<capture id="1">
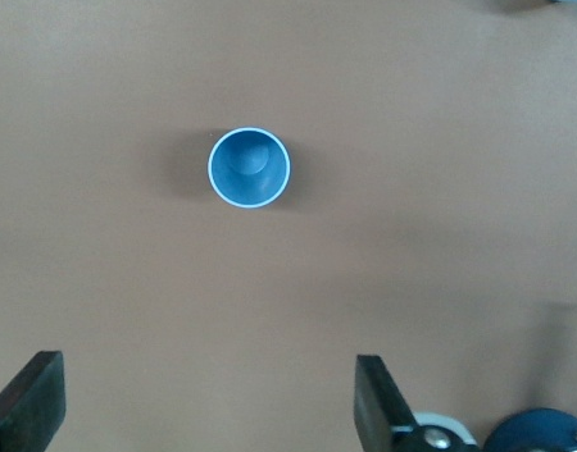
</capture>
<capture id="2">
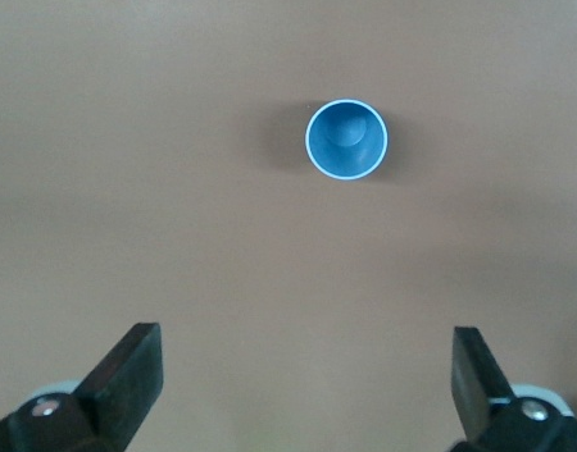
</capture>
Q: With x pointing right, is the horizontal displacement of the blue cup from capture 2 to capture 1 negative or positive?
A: negative
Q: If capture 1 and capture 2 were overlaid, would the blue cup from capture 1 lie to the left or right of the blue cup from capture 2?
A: left
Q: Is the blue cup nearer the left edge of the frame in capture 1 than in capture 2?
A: yes
